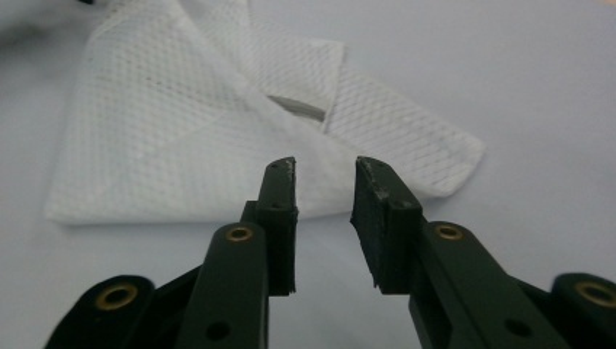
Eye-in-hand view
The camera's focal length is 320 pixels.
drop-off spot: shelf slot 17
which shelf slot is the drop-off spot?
it's shelf slot 17.
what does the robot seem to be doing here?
it looks like it's handling or folding a white cloth.
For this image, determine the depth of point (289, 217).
about 7.5 centimetres
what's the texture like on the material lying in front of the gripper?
it has a fine, waffle-like grid texture.
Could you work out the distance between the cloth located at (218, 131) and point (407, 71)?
about 13.7 centimetres
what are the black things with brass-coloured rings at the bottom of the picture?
they're the jaws of a gripper.
